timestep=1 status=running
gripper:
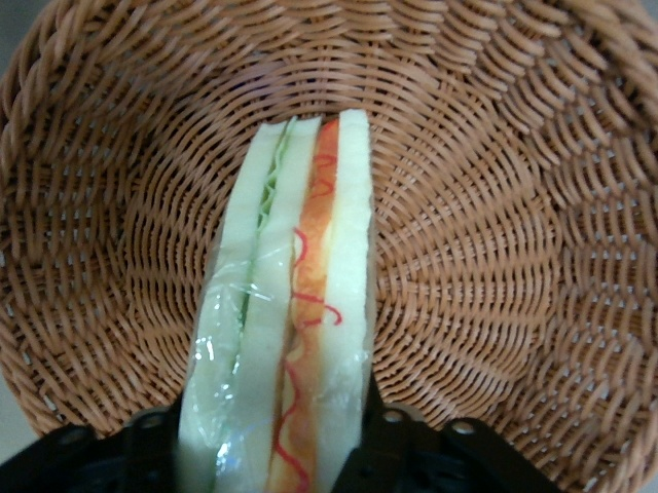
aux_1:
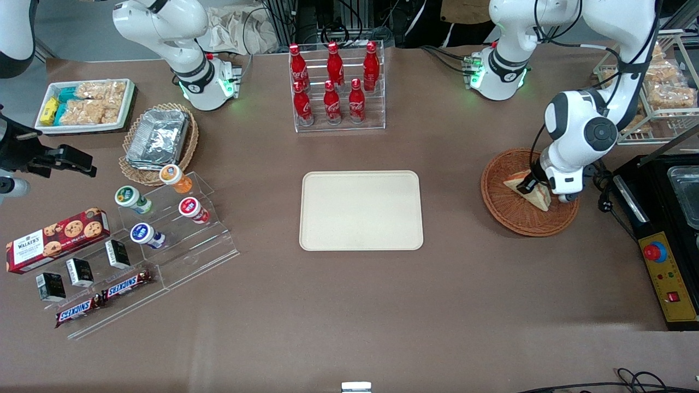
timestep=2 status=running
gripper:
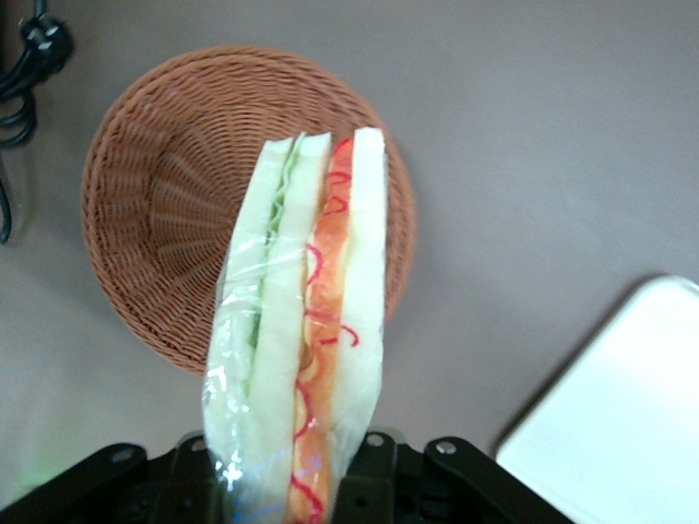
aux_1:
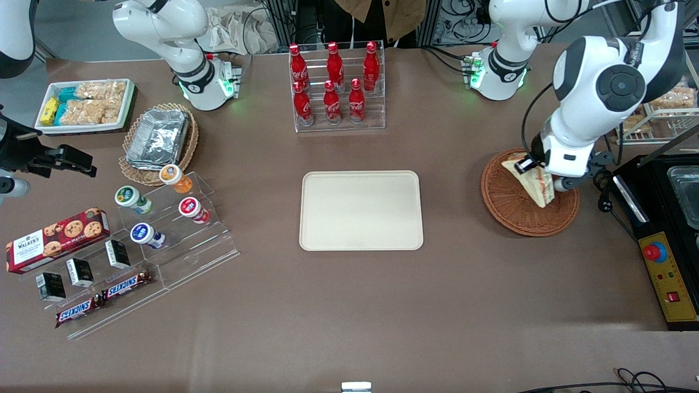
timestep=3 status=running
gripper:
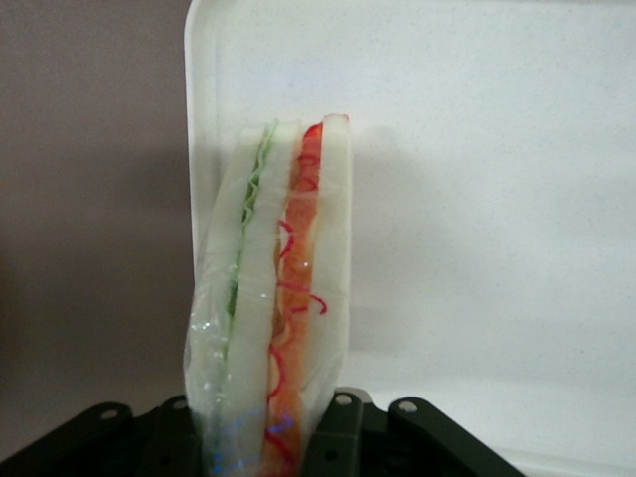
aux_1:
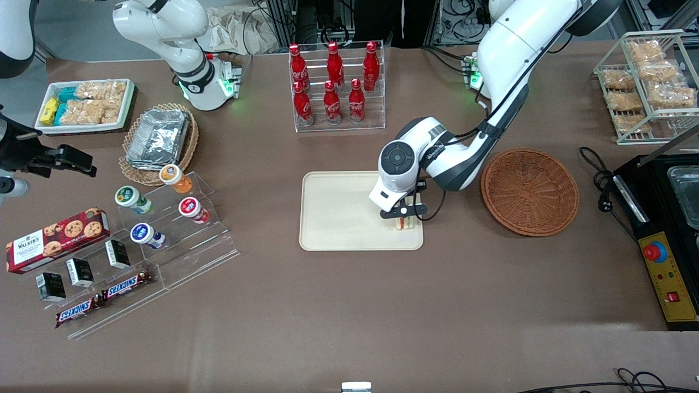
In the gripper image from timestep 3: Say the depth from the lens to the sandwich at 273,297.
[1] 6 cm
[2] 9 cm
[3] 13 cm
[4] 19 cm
[3]
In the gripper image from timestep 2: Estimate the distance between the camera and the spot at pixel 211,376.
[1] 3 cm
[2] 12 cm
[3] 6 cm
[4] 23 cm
[2]
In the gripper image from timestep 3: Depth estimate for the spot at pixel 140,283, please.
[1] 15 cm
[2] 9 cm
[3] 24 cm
[3]
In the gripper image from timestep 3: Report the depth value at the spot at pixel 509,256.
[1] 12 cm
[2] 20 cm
[2]
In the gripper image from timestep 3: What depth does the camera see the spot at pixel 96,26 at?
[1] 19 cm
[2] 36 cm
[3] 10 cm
[1]
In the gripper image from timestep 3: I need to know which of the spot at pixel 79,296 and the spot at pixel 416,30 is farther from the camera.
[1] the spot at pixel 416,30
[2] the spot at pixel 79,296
[2]
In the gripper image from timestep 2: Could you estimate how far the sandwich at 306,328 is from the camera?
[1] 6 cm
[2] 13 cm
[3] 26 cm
[2]
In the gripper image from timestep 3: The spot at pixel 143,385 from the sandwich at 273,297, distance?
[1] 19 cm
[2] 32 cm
[1]
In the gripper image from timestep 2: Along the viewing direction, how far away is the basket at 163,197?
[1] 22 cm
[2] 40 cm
[2]
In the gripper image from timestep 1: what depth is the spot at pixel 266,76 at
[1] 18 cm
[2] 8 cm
[1]
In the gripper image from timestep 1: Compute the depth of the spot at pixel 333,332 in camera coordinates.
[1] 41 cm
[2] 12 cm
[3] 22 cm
[2]
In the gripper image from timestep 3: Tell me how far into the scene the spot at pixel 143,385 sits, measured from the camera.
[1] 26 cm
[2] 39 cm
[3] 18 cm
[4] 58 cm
[1]
